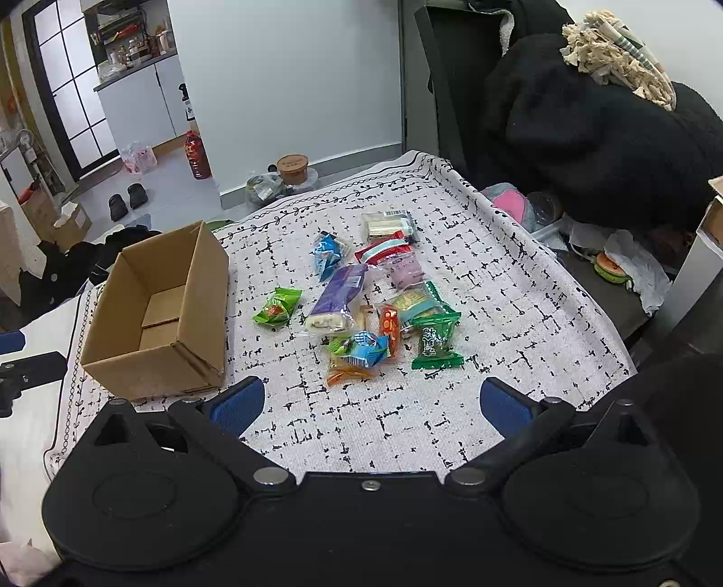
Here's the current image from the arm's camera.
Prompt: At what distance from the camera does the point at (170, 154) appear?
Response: Depth: 197 centimetres.

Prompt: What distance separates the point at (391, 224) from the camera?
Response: About 45 centimetres from the camera.

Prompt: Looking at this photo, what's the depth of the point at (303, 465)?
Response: Its depth is about 28 centimetres.

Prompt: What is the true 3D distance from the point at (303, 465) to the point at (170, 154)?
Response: Approximately 251 centimetres.

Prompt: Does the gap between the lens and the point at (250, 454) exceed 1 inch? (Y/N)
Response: Y.

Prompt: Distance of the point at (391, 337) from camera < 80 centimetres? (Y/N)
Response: Y.

